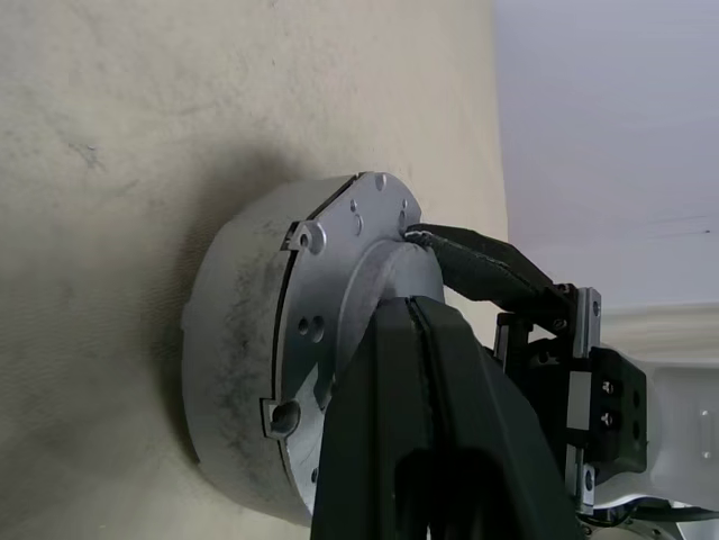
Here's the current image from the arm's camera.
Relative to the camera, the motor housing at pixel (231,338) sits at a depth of 0.091 meters.
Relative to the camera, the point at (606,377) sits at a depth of 0.150 meters.
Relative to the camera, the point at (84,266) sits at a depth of 0.085 meters.
